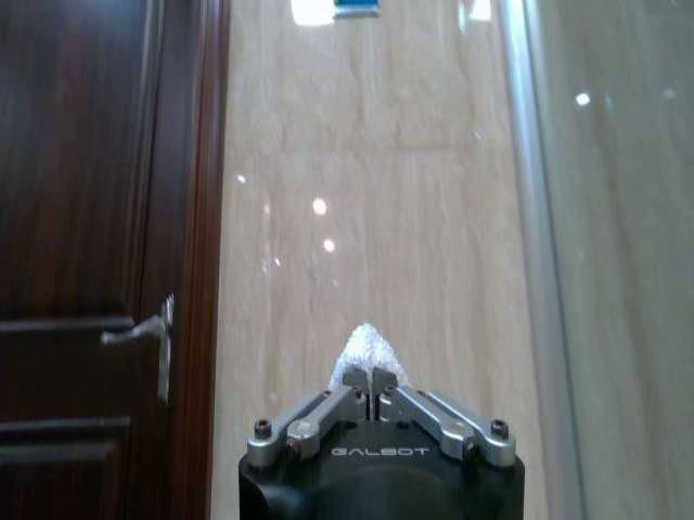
Does the spot at (x=311, y=373) fall at a range of less than 290 millimetres from the camera? (yes/no)

No

Tell me the distance from the camera to the spot at (x=25, y=104).

754 millimetres

How far away does the spot at (x=73, y=298) sit from the point where this was shot?

682 millimetres

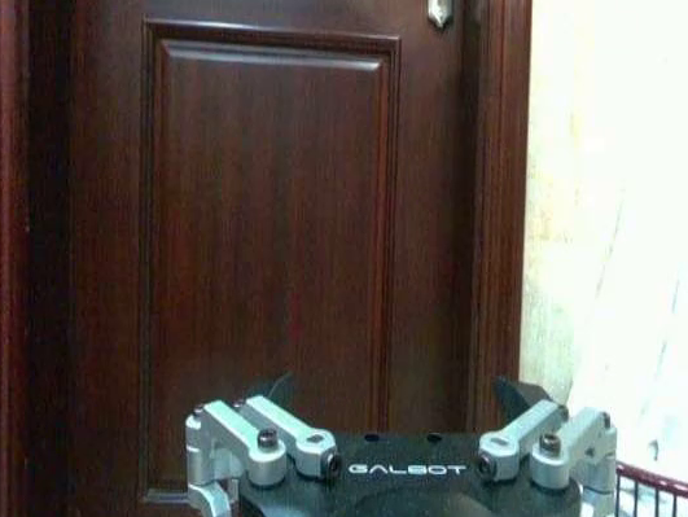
Does the spot at (x=261, y=77) fall at a range of less than 1100 millimetres from the camera? (yes/no)

Yes

Tell me the distance from the camera to the spot at (x=557, y=363).

666 millimetres

How far away does the spot at (x=20, y=353) sit from the point where this was shot?

673 millimetres

